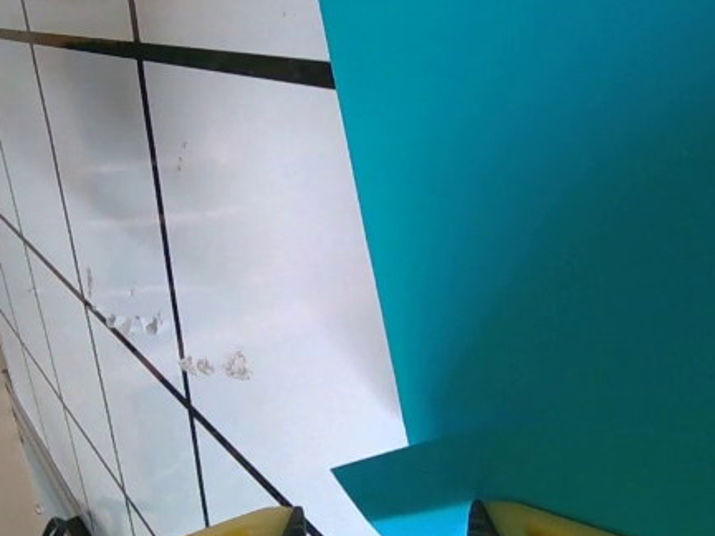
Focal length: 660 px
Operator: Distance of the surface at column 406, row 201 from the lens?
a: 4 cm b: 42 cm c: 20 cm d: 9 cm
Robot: d
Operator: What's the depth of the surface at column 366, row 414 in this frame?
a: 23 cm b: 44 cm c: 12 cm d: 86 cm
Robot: c
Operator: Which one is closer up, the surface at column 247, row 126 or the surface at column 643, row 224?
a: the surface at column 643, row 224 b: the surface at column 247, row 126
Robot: a
